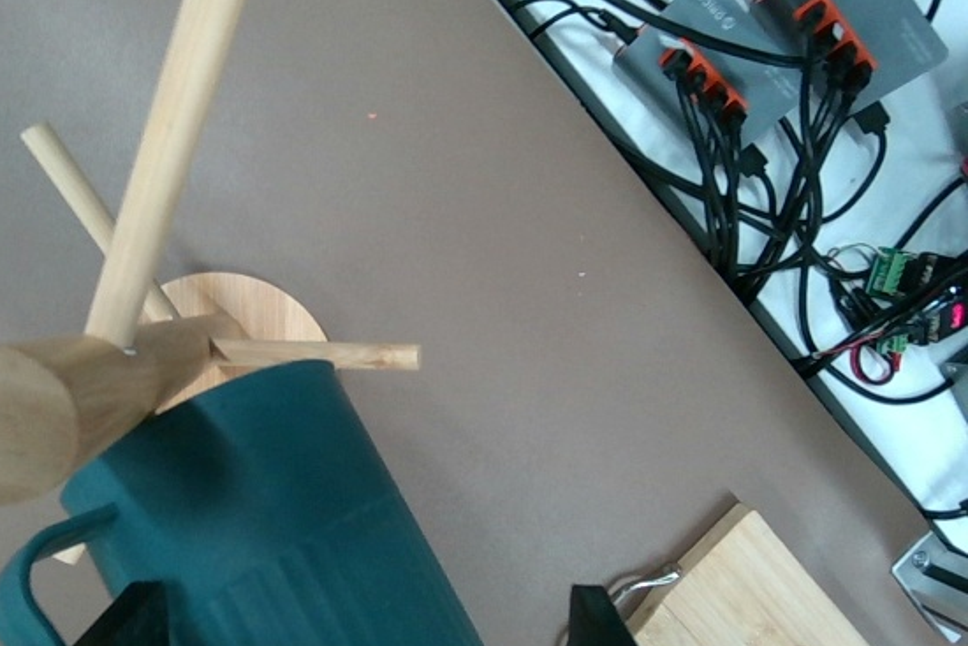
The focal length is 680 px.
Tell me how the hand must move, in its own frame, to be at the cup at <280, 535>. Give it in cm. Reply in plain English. Your fingertips get to the cup at <280, 535> if you move the hand 1.9 centimeters to the left, 2.5 centimeters up and 1.0 centimeters back.
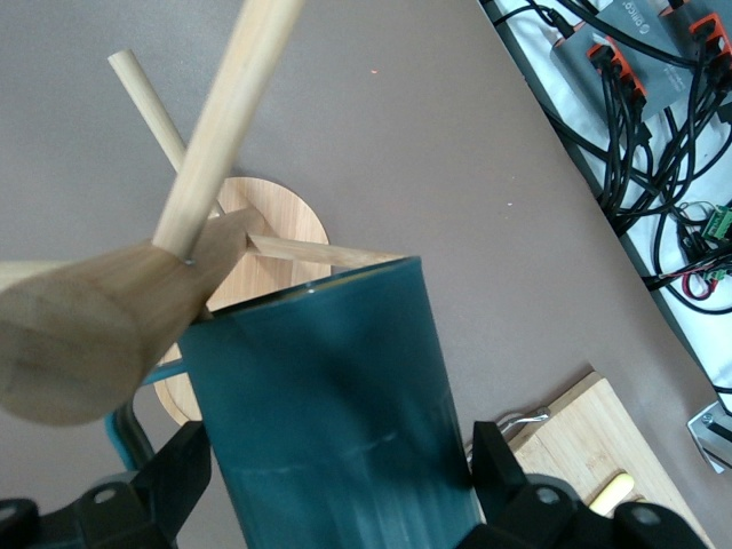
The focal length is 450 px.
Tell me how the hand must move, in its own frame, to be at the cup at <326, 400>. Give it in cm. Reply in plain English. Your fingertips get to the cup at <326, 400> if you move the hand 0.0 centimeters to the left, 3.6 centimeters up and 4.9 centimeters back.
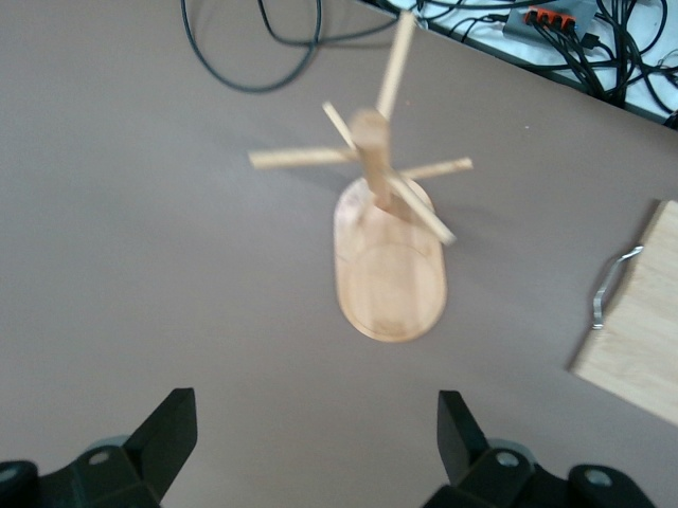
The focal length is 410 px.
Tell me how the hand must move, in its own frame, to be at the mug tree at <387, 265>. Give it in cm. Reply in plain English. Your fingertips get to the mug tree at <387, 265> if you move the hand 6.8 centimeters to the right, 2.1 centimeters up and 37.1 centimeters forward.
